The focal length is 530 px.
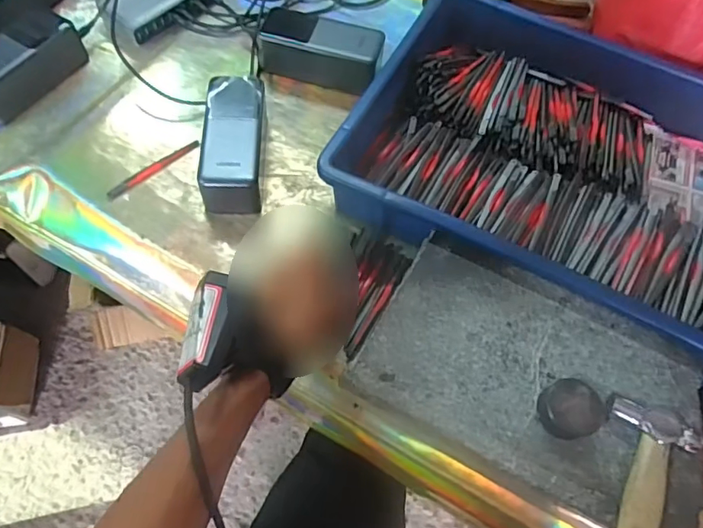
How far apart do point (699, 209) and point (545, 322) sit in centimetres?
24.5

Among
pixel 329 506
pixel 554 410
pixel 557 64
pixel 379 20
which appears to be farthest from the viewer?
pixel 379 20

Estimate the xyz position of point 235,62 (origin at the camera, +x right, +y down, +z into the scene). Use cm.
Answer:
(-12.8, -22.3, 57.9)

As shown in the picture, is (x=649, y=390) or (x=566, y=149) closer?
(x=649, y=390)

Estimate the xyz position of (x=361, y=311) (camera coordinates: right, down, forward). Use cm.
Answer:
(0.8, 4.1, 45.9)

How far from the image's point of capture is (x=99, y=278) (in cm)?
49.0

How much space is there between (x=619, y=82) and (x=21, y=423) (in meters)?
1.021

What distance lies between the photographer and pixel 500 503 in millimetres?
420

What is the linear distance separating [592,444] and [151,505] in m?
0.288

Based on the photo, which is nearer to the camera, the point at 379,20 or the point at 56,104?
the point at 56,104

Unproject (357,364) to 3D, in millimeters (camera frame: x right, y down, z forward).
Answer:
(5, 73, 388)

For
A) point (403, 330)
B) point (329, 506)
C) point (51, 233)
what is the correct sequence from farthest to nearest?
point (51, 233) → point (329, 506) → point (403, 330)

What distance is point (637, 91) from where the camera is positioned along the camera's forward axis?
20.71 inches

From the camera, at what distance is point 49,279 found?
1.006 m

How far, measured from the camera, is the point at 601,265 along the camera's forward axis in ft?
1.496

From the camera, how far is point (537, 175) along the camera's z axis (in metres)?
0.493

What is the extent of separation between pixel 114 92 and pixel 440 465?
0.502 m

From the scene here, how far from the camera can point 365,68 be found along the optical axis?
537 millimetres

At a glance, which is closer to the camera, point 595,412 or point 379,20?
point 595,412

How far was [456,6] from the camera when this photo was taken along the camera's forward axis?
1.810ft

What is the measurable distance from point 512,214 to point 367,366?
0.203 meters

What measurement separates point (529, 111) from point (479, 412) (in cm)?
30.7

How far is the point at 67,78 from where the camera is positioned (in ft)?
1.897
